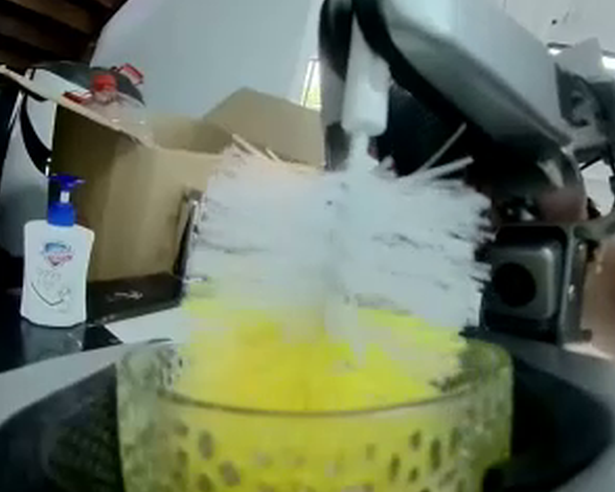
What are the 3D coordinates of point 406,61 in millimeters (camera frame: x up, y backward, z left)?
(43, -65, -24)

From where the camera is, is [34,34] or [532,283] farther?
[34,34]

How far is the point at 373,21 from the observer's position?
59mm

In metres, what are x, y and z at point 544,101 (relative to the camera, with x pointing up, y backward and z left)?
(0.040, -0.074, -0.071)

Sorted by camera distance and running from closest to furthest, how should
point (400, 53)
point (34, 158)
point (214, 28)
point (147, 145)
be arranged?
point (400, 53), point (147, 145), point (34, 158), point (214, 28)

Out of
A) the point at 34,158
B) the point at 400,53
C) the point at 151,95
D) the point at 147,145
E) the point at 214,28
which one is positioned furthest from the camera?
the point at 151,95

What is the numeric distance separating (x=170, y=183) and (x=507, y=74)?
55.6cm

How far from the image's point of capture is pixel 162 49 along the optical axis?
1.460m

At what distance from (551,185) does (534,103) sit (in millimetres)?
55

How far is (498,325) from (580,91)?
0.347ft

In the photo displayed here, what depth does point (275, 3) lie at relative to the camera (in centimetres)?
116.9

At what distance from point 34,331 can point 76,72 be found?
4.173 ft

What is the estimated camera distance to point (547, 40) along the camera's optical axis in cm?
197.4

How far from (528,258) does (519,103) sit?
0.067m

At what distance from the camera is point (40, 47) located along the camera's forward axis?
147.9 cm

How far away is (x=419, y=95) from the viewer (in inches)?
2.97

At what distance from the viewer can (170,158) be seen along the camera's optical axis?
50.7 cm

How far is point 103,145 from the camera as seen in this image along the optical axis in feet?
1.660

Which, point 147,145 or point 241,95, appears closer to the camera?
point 147,145

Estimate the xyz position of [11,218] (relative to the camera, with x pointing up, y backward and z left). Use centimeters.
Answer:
(5.9, -103.1, 123.7)

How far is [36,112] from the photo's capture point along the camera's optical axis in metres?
0.987

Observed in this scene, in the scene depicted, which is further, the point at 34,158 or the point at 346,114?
the point at 34,158

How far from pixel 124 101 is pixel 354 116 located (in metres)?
0.897
